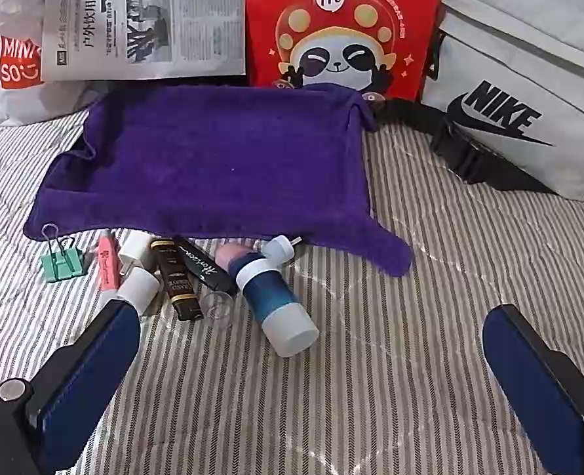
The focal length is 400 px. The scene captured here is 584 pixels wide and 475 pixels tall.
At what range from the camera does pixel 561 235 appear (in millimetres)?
376

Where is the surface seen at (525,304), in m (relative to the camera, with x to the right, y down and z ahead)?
(0.214, 0.068, 0.326)

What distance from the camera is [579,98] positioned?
32.7cm

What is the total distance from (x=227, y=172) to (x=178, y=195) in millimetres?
60

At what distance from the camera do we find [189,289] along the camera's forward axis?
1.082 ft

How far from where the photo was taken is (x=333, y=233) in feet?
1.165

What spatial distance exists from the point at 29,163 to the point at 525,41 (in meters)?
0.624

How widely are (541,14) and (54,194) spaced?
1.826 ft

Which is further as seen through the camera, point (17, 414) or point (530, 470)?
point (530, 470)

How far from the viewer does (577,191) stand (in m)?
0.395

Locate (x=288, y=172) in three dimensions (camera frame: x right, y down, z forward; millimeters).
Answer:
(-4, -69, 430)

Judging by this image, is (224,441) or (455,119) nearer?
(224,441)

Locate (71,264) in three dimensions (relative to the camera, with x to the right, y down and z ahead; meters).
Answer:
(-0.210, 0.030, 0.344)

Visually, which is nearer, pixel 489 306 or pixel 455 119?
pixel 489 306

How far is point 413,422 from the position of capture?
10.48 inches

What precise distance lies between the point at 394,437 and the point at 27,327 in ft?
1.062

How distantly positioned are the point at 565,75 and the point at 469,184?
6.66 inches

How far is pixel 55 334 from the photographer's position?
30.9cm

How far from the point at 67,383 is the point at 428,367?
11.12 inches

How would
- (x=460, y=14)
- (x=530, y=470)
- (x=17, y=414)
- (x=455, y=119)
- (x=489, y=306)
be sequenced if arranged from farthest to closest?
1. (x=455, y=119)
2. (x=460, y=14)
3. (x=489, y=306)
4. (x=530, y=470)
5. (x=17, y=414)

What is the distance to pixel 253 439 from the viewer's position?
262mm

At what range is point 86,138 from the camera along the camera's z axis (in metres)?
0.426

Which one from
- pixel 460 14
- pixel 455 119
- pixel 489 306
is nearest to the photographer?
pixel 489 306
